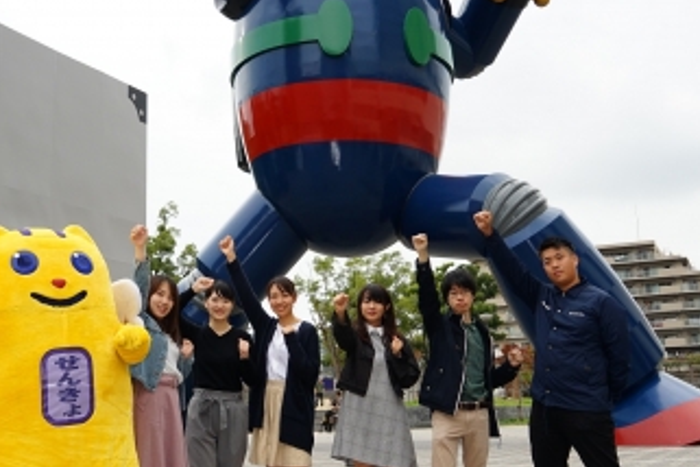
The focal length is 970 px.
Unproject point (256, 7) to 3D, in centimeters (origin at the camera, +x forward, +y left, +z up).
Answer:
(783, 77, 184)

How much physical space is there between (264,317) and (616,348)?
6.02 ft

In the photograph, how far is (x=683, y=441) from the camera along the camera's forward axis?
25.5ft

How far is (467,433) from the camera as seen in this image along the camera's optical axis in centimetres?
505

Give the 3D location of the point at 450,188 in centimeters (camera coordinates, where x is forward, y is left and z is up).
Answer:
(797, -81, 37)

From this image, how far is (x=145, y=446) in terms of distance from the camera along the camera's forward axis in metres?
4.81

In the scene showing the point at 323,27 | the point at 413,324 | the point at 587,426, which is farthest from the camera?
the point at 413,324

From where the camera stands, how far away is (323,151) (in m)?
7.68

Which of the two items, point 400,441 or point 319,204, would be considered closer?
point 400,441

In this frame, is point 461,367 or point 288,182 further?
point 288,182

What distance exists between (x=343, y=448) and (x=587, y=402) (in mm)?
1271

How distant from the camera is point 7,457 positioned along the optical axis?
4050 millimetres

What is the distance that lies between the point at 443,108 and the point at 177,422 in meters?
4.22

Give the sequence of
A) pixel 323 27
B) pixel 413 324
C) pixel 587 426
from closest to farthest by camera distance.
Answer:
pixel 587 426
pixel 323 27
pixel 413 324

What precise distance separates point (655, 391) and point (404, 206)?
98.9 inches

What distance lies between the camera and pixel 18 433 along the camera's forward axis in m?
4.09

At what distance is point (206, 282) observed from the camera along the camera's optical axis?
5255 mm

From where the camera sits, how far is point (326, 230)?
26.4 feet

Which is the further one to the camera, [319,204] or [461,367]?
[319,204]

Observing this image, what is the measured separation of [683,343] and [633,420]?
237ft

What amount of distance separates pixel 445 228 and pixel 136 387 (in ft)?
12.0

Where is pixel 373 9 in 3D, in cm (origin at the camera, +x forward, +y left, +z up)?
(774, -19, 179)

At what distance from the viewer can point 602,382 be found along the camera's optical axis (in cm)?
465
